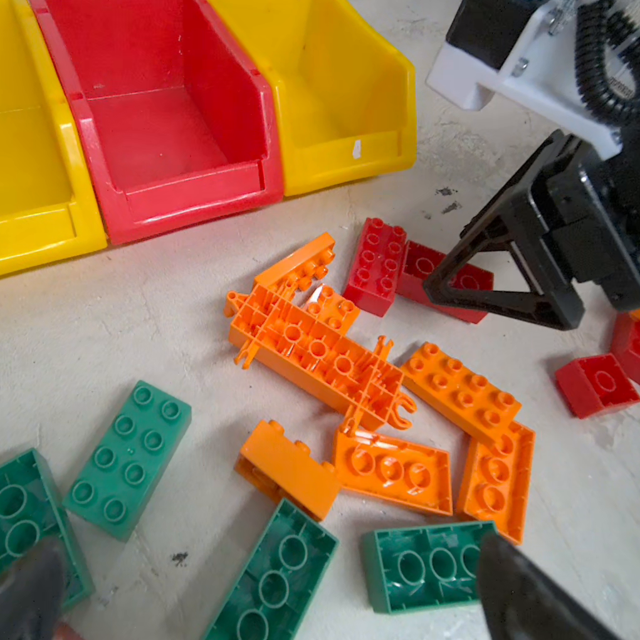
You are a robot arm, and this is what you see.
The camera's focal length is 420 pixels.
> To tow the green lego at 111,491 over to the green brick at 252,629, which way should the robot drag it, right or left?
Right
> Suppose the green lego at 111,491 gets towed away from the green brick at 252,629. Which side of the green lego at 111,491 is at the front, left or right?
Left
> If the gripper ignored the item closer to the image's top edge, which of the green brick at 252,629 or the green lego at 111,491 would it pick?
The green brick
